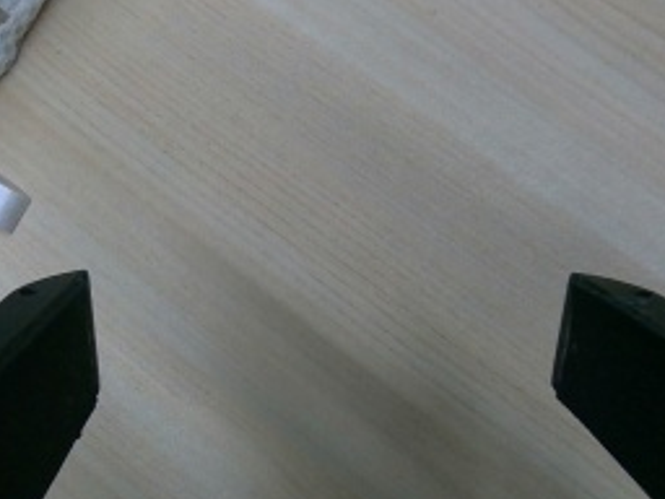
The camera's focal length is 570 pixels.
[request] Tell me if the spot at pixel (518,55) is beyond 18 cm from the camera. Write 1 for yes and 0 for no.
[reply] 0
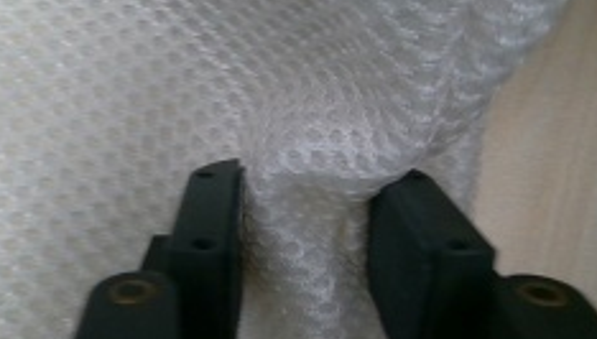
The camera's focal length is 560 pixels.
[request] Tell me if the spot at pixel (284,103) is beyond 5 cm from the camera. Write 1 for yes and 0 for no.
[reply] 1
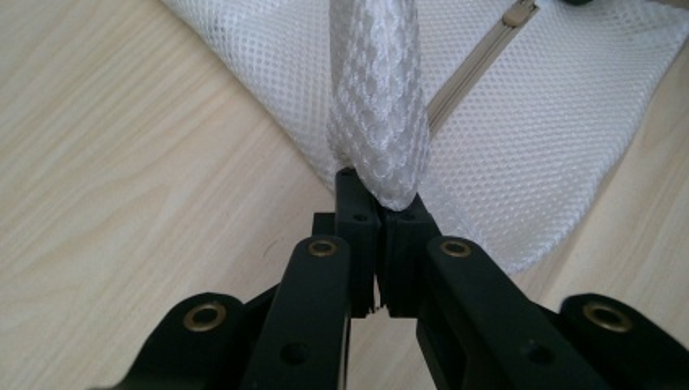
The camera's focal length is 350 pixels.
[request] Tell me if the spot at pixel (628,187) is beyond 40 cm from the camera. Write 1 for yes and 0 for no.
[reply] 0
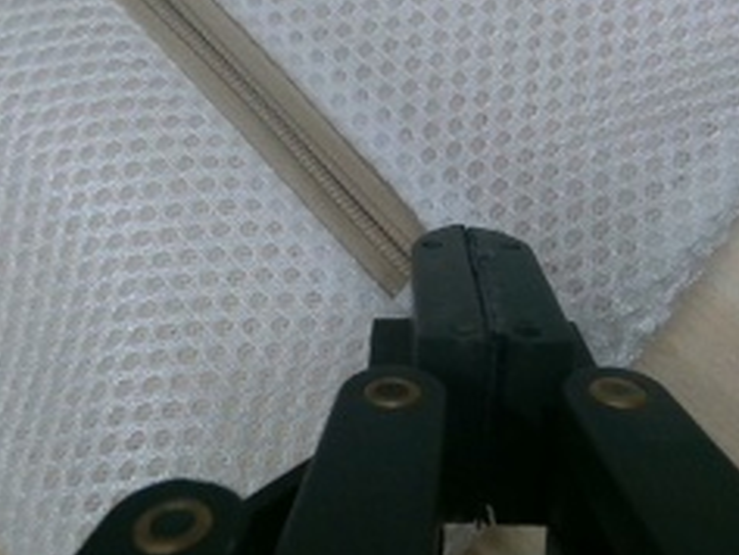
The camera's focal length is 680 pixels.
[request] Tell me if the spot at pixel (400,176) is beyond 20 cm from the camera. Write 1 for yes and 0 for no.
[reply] 0
